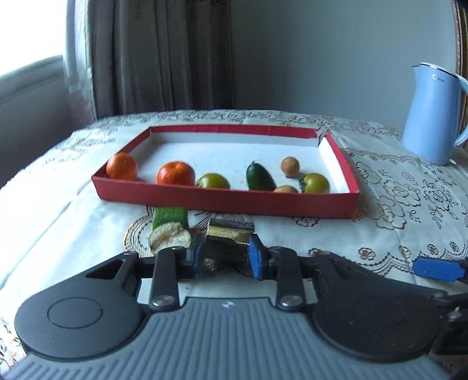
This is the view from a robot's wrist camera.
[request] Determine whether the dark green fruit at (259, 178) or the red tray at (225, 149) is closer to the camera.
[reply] Looks like the dark green fruit.
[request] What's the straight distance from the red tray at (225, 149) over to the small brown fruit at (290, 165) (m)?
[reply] It comes to 0.123 meters.
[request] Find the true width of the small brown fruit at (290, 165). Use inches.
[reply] Best guess: 1.0 inches.
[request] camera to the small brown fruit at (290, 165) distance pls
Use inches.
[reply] It's 10.8 inches away.
